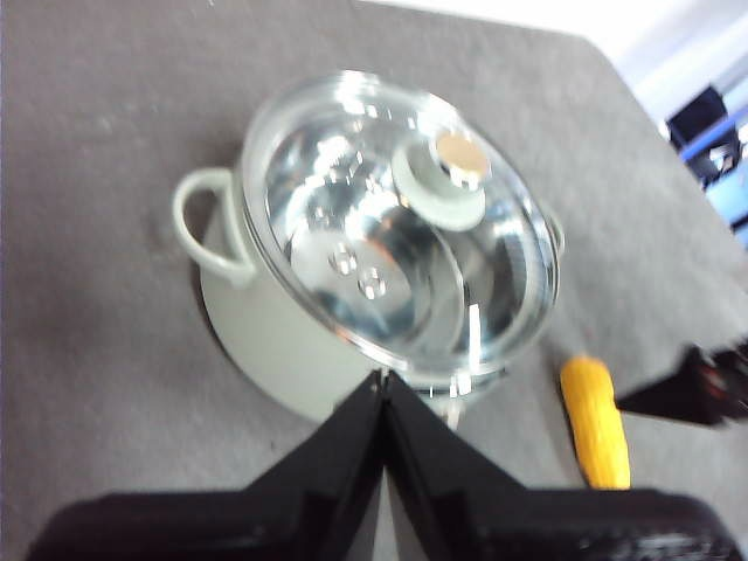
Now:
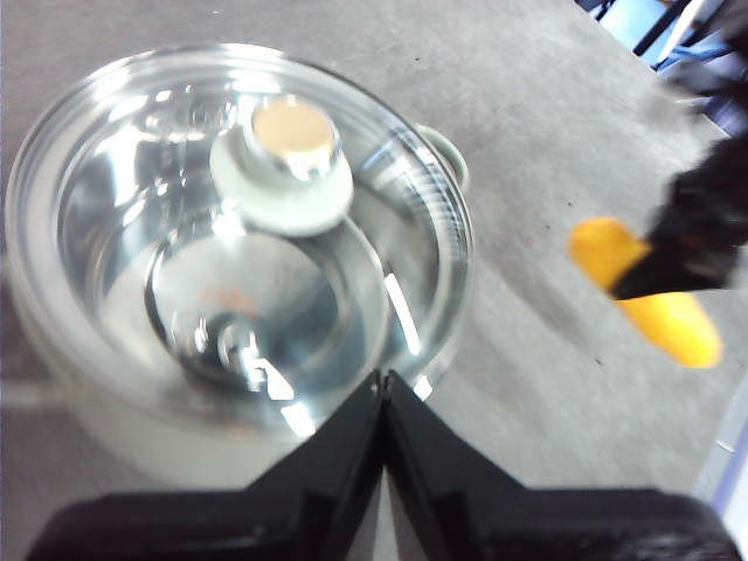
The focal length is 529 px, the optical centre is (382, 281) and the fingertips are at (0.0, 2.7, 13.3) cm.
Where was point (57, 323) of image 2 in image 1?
[255, 222]
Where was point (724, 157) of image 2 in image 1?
out of view
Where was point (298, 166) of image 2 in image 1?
[456, 175]
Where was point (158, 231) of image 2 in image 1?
[315, 209]
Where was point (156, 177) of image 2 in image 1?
[333, 169]
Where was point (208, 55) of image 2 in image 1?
[411, 95]
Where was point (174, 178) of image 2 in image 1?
[344, 175]
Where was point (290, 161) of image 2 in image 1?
[452, 171]
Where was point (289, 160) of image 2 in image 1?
[451, 170]
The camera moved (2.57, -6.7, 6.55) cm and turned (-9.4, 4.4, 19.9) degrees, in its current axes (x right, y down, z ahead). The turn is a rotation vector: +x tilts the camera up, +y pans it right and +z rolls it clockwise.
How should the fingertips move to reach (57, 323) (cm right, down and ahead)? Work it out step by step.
Same point in image 1: (255, 222)
Lens distortion: small
Corrected for the turn = (255, 222) rotated by (9.4, -4.4, -19.9) degrees = (179, 188)
Shift in y = 188 - 323 = -135 px
Pixels from centre = 188 - 281 = -93 px
Depth = (focal length * move down - pixels from centre * move ahead) / shift = (529 * (-6.7) - (-93) * 6.55) / (-135) = (-3544.3 - (-609.15)) / (-135) = -2935.15 / (-135) = 21.7 cm
Right of the camera = (x - centre x) * depth / focal length = (57 - 382) * 21.7 / 529 = -13.3 cm
Down from the camera = (y - centre y) * depth / focal length = (323 - 281) * 21.7 / 529 = 1.7 cm
Offset = (right, down, depth) - fingertips = (-13.3, 1.7, 21.7) - (0.0, 2.7, 13.3) = (-13.3, -1.0, 8.4) cm
Is that point where the fingertips would close? no
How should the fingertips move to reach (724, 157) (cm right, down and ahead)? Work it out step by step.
Same point in image 1: out of view, so can't triangulate
Depth ≈ 28.5 cm
Right of the camera ≈ 18.2 cm
Down from the camera ≈ -6.6 cm
Offset = (right, down, depth) - fingertips = (18.2, -6.6, 28.5) - (0.0, 2.7, 13.3) = (18.2, -9.3, 15.2) cm
Is that point where the fingertips would close? no
